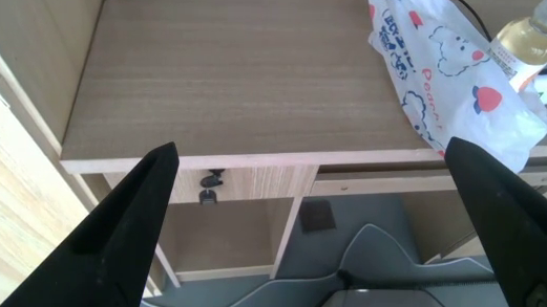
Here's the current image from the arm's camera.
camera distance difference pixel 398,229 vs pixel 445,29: 76.0 cm
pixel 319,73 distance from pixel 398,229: 82.6 cm
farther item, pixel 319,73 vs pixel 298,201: Pixel 298,201
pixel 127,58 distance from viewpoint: 49.4 cm
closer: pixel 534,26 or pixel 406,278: Pixel 534,26
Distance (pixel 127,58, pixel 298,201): 35.5 cm
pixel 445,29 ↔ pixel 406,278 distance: 89.4 cm
